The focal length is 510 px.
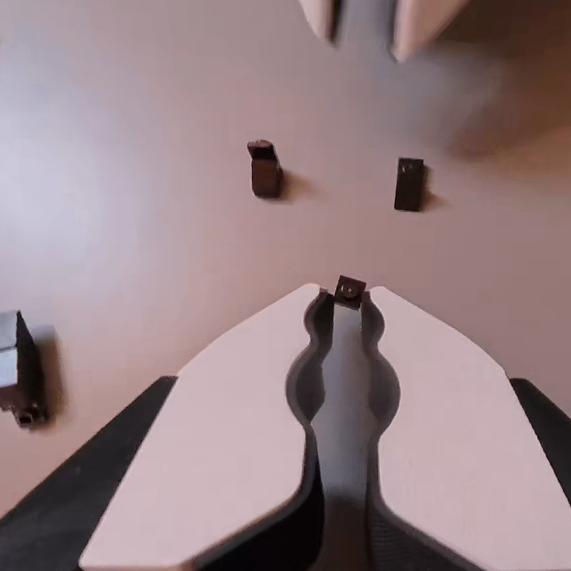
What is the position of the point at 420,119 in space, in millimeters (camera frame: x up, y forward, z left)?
(53, 168, -46)

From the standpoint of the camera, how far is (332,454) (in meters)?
0.14

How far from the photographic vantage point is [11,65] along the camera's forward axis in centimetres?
19.7

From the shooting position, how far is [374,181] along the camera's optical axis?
16.5cm

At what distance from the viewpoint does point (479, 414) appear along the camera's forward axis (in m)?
0.08

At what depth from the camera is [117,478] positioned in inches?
2.97

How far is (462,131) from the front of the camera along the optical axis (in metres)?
0.17

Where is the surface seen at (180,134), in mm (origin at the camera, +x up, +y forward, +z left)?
(48, 180, 32)

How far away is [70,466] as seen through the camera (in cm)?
7.8

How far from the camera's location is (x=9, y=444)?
0.16m

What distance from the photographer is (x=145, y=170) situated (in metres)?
0.18
